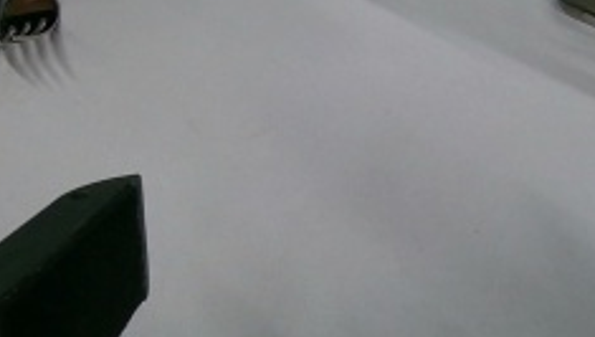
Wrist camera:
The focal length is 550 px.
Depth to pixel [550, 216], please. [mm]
Approx. 144 mm.
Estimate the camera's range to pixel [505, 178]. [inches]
Approx. 6.0 in.
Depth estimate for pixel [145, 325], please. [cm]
Approx. 14.4 cm.
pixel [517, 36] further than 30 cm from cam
No.
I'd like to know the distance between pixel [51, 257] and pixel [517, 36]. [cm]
Approx. 16.9 cm.
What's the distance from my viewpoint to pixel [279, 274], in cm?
Approx. 14.7 cm.
